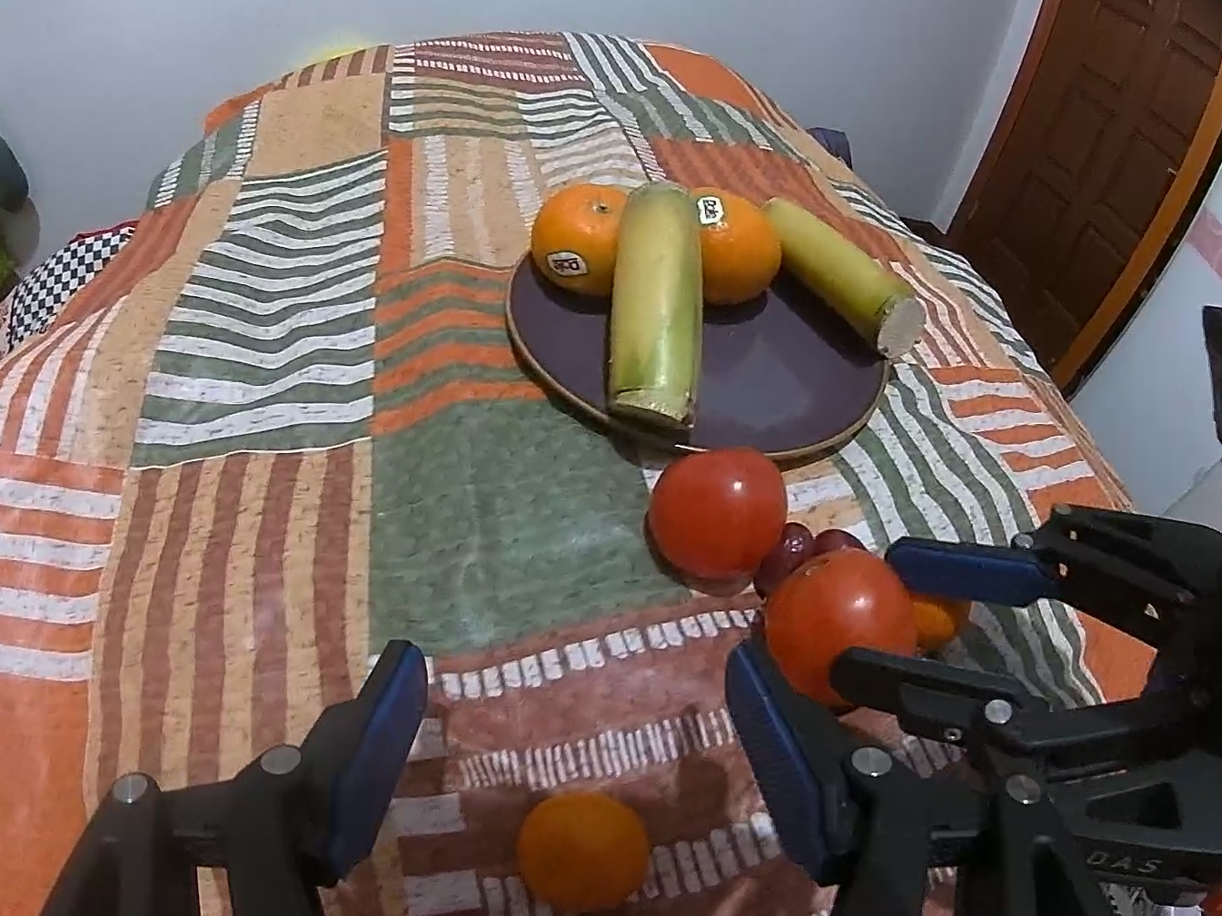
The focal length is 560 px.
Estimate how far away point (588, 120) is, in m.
0.406
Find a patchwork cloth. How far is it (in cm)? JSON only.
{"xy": [276, 448], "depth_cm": 21.7}
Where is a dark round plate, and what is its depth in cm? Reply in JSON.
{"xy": [791, 381], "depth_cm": 25.1}
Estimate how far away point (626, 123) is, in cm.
39.6
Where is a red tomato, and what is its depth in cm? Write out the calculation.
Position in the image: (720, 505)
Opposite edges: (648, 523), (786, 506)
Size in pixels = sqrt((786 - 648)^2 + (523 - 506)^2) = 139 px
True size ≈ 4.6 cm
Distance = focal length * true size / size in pixels = 560 * 4.6 / 139 = 18.5 cm
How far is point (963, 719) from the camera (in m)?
0.102
